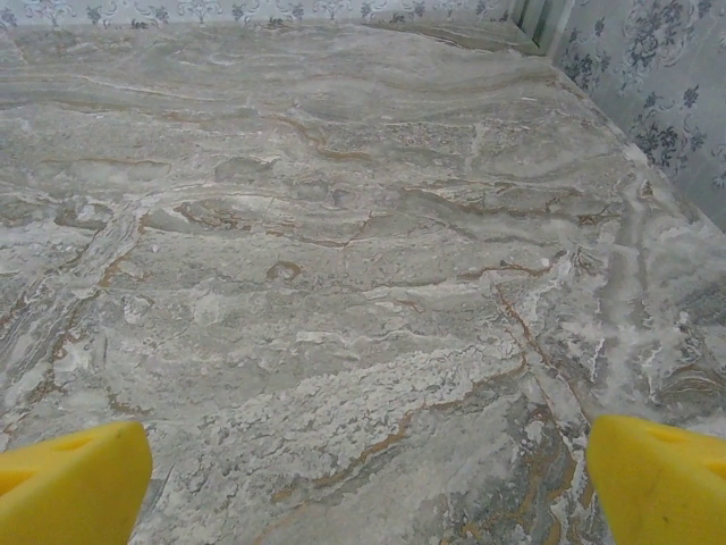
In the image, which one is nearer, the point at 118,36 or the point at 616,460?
the point at 616,460

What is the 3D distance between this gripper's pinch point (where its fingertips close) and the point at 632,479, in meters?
0.050

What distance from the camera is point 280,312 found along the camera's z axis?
186 mm

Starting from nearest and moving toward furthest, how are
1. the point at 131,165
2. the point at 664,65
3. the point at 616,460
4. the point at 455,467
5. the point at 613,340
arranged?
the point at 616,460
the point at 455,467
the point at 613,340
the point at 131,165
the point at 664,65

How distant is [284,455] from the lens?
149 mm

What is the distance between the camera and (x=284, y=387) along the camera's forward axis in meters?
0.165

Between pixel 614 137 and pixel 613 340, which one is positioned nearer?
pixel 613 340

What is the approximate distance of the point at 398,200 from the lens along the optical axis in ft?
0.774

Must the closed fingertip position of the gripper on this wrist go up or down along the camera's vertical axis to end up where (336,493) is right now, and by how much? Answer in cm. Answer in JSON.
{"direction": "down", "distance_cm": 3.6}

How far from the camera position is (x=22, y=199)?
0.716ft

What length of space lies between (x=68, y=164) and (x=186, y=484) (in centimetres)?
18.9

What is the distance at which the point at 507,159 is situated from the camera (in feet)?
0.872

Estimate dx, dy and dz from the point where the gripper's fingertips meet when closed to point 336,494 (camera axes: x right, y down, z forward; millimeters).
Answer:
(-10, 36, 49)

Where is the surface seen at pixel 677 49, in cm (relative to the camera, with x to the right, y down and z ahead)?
(22.5, -16.1, 31.6)

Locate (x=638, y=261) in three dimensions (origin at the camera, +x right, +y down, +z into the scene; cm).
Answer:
(13.6, -0.6, 21.8)

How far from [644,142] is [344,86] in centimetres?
24.2

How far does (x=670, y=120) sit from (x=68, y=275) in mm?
398

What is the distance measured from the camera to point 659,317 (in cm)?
19.7

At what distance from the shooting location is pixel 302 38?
1.158 feet

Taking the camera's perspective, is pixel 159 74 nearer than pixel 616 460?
No

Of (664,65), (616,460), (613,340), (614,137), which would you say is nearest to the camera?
(616,460)

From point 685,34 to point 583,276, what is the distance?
0.757ft

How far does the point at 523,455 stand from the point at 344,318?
0.278 ft

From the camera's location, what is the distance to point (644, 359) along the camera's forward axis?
0.598 ft

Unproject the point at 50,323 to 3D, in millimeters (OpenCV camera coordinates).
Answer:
(-126, 20, 176)

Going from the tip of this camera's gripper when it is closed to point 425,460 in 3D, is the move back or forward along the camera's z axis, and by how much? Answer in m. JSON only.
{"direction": "forward", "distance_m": 0.058}

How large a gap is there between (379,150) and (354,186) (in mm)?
37
